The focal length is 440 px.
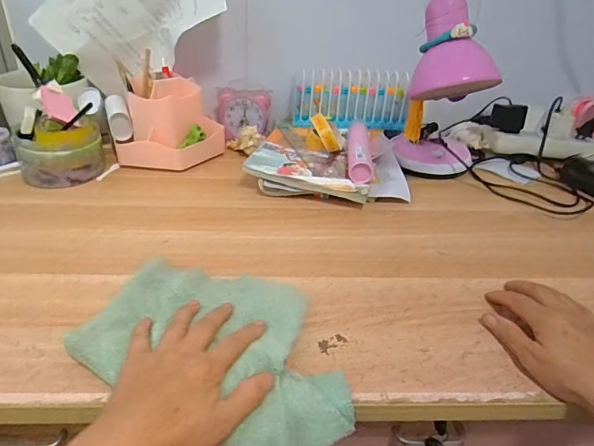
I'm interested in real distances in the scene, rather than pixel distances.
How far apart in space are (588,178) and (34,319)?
0.786 m

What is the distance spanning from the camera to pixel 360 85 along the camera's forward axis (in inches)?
31.45

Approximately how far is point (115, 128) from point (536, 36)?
77.0cm

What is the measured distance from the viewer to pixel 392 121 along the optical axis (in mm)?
817

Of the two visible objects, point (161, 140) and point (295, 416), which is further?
point (161, 140)

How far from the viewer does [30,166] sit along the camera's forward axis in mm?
621

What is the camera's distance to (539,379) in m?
0.380

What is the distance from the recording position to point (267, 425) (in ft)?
1.091

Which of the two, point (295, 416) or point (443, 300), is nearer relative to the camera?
point (295, 416)

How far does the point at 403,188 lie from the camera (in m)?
0.660

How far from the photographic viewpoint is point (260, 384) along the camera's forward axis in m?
0.345

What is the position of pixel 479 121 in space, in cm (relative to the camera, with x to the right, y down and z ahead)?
(31.5, -17.6, 77.2)

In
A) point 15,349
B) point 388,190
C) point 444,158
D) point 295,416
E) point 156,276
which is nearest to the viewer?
point 295,416

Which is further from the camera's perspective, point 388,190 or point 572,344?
point 388,190

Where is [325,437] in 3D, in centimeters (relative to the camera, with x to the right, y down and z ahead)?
(2.3, 17.0, 35.2)

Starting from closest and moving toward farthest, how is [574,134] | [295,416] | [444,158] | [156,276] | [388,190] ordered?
[295,416]
[156,276]
[388,190]
[444,158]
[574,134]

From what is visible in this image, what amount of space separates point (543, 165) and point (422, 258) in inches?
15.12

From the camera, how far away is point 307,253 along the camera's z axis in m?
0.532

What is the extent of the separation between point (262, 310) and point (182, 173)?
0.356 m

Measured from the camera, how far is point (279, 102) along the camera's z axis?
2.720ft

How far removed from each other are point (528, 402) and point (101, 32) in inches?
29.92

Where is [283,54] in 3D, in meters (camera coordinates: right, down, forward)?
(-0.024, -0.304, 0.794)

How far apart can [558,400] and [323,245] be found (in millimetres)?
280
